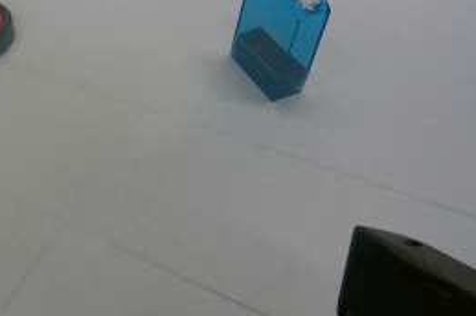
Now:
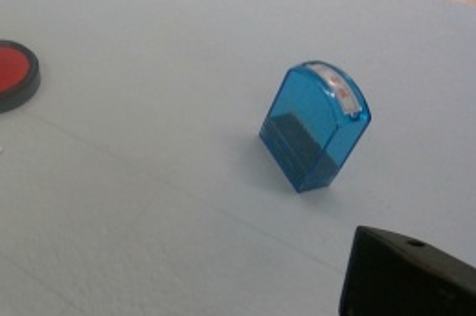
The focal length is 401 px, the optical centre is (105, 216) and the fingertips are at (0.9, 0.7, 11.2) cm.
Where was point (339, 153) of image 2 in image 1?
[304, 53]
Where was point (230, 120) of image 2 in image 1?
[201, 44]
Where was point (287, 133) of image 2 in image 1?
[256, 47]
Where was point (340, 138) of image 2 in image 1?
[303, 35]
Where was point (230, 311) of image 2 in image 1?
[215, 210]
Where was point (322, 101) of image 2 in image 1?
[283, 3]
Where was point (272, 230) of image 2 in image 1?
[250, 137]
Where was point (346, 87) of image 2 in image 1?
out of view
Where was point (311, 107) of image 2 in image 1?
[273, 12]
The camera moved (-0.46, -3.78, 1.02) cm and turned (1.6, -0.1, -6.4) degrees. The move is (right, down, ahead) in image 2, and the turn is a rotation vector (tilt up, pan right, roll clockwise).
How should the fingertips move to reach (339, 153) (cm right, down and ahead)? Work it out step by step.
In image 1: (304, 53)
Lens distortion: small
Without the rotation = (304, 53) rotated by (-1.6, 0.1, 6.4) degrees = (319, 89)
Parallax in y = 89 - 153 = -64 px
Pixels from centre = 89 - 216 = -127 px
Depth = (focal length * move down - pixels from centre * move ahead) / parallax = (401 * (-3.78) - (-127) * 1.02) / (-64) = (-1515.78 - (-129.54)) / (-64) = -1386.24 / (-64) = 21.7 cm
Right of the camera = (x - centre x) * depth / focal length = (339 - 105) * 21.7 / 401 = 12.7 cm
Down from the camera = (y - centre y) * depth / focal length = (153 - 216) * 21.7 / 401 = -3.4 cm
From the fingertips = (right, down, depth) - fingertips = (12.7, -3.4, 21.7) - (0.9, 0.7, 11.2) = (11.8, -4.1, 10.5) cm
Is that point where the fingertips would close? no
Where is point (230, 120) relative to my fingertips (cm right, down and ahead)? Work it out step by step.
In image 1: (201, 44)
Lens distortion: small
Without the rotation = (201, 44) rotated by (-1.6, 0.1, 6.4) degrees = (218, 69)
Parallax in y = 69 - 120 = -51 px
Pixels from centre = 69 - 216 = -147 px
Depth = (focal length * move down - pixels from centre * move ahead) / parallax = (401 * (-3.78) - (-147) * 1.02) / (-51) = (-1515.78 - (-149.94)) / (-51) = -1365.84 / (-51) = 26.8 cm
Right of the camera = (x - centre x) * depth / focal length = (230 - 105) * 26.8 / 401 = 8.4 cm
Down from the camera = (y - centre y) * depth / focal length = (120 - 216) * 26.8 / 401 = -6.4 cm
From the fingertips = (right, down, depth) - fingertips = (8.4, -6.4, 26.8) - (0.9, 0.7, 11.2) = (7.5, -7.1, 15.6) cm
Is that point where the fingertips would close? no
